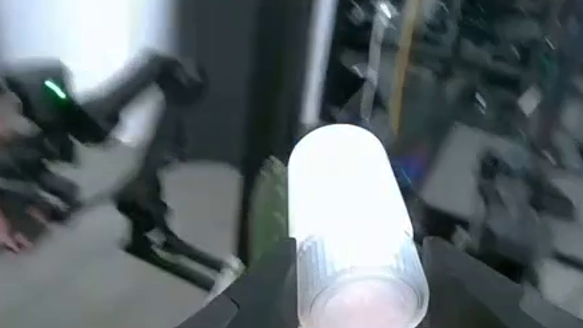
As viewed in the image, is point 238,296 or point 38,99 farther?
point 38,99

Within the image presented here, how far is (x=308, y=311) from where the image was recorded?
9.7cm

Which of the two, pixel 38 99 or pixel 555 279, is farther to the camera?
pixel 555 279

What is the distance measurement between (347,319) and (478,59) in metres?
3.655

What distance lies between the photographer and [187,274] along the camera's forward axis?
0.845m

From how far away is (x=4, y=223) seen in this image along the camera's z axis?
594 millimetres

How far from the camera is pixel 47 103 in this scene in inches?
22.29

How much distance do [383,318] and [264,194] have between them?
44.4 cm

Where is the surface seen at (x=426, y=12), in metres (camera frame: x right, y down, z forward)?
(1.066, -1.192, 3.377)

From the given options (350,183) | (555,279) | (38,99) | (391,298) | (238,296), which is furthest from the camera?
(555,279)

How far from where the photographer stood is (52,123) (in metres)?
0.577

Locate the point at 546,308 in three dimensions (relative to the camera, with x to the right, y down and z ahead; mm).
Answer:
(40, 23, 64)

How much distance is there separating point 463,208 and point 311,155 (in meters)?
0.925

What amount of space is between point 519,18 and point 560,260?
181.5 centimetres

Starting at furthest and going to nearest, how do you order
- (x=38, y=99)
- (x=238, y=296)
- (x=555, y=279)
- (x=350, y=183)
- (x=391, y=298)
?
(x=555, y=279) > (x=38, y=99) > (x=350, y=183) > (x=391, y=298) > (x=238, y=296)

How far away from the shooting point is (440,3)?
3.322 metres

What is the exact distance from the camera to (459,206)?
982 millimetres

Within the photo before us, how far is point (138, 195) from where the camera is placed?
819 mm

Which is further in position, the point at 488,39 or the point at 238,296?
the point at 488,39

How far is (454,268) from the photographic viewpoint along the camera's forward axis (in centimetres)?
8.2

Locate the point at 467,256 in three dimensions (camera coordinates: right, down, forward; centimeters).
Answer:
(3.8, 2.0, 8.9)

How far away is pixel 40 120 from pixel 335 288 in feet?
1.897

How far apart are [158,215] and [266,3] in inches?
18.67
